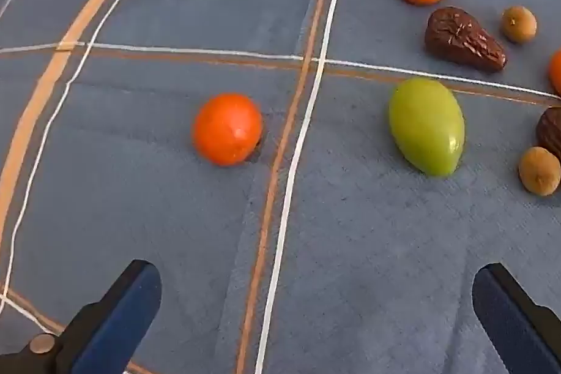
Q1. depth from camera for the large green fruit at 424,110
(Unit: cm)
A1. 18.2

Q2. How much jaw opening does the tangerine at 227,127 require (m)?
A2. 0.036

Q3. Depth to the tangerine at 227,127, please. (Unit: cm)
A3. 19.0

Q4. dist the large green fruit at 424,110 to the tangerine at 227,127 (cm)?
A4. 10.0

